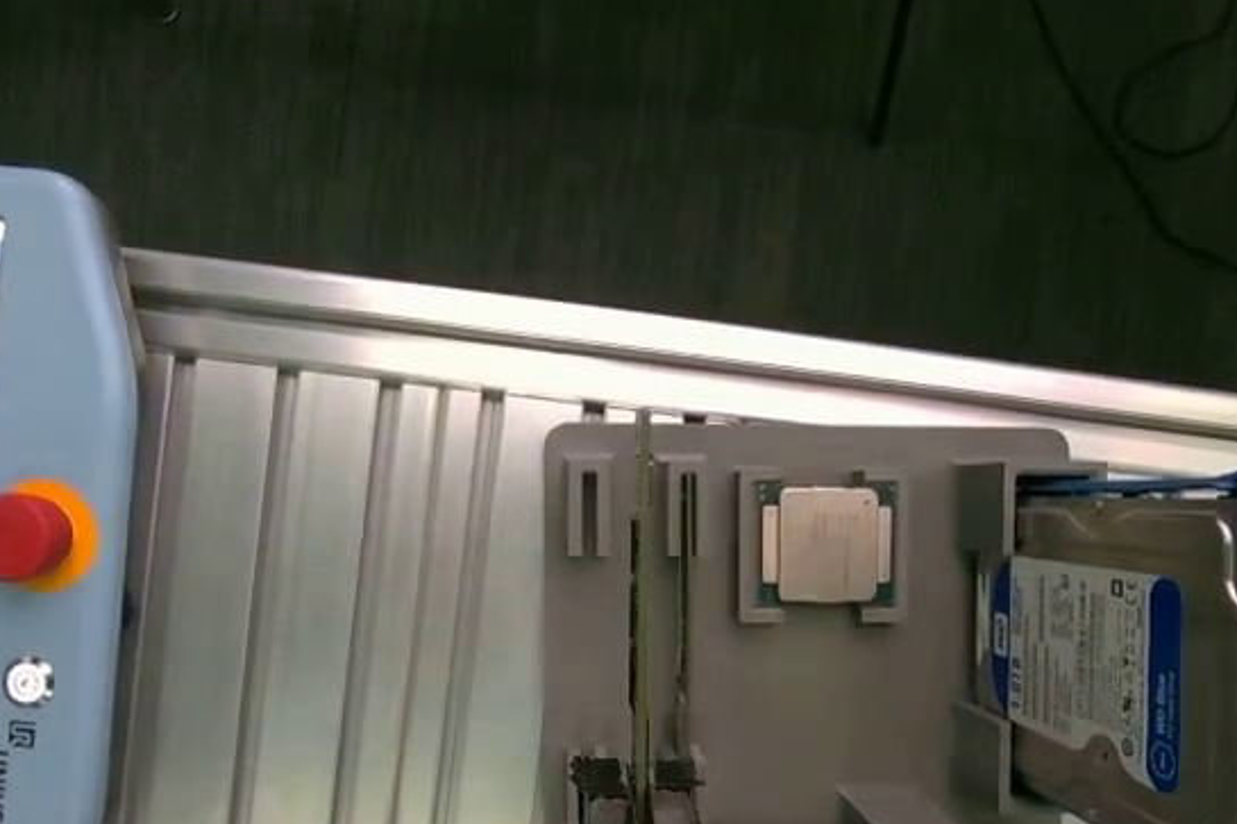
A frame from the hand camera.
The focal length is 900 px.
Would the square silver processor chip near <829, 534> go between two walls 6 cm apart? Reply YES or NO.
YES
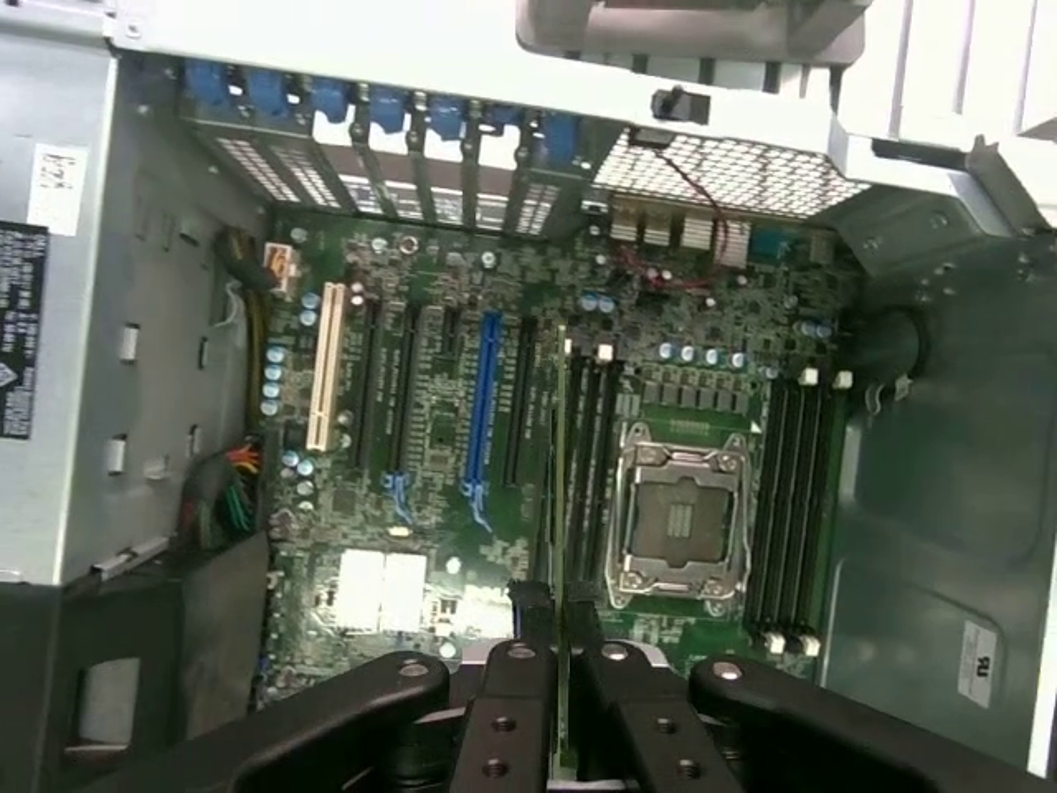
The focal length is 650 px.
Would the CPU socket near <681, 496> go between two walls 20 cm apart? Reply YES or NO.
YES
